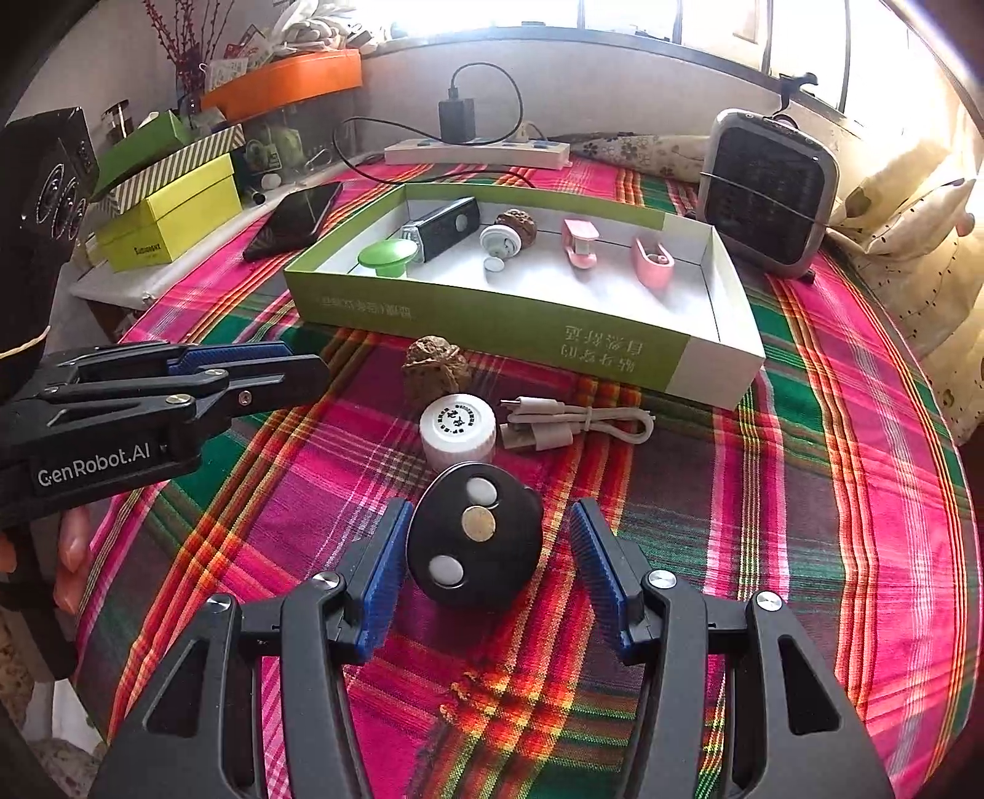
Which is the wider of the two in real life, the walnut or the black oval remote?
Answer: black oval remote
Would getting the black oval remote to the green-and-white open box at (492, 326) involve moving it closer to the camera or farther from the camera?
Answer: farther
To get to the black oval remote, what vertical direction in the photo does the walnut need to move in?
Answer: down
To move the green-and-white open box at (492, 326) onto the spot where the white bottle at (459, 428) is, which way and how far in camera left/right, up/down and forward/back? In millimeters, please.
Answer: left by 12; down by 43; back by 32
